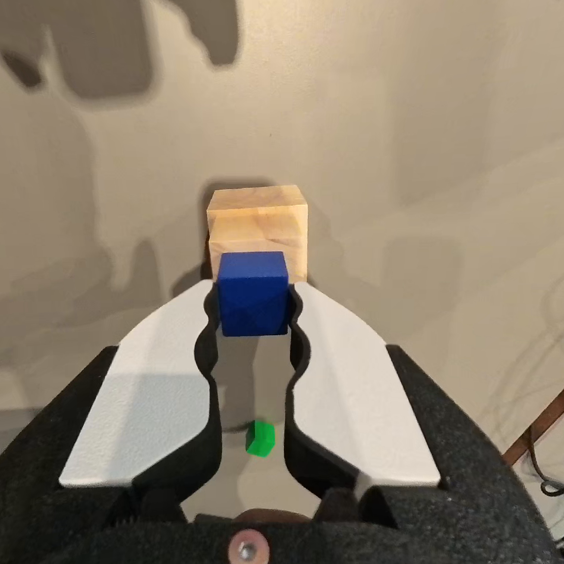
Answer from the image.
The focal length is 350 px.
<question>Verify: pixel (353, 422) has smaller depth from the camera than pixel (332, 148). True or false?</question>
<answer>True.</answer>
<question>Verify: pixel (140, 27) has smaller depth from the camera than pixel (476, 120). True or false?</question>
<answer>True.</answer>
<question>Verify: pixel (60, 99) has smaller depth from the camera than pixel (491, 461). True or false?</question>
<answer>False.</answer>
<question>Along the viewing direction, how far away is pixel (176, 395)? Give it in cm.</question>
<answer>7.6</answer>
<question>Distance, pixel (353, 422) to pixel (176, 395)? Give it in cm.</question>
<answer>3.9</answer>
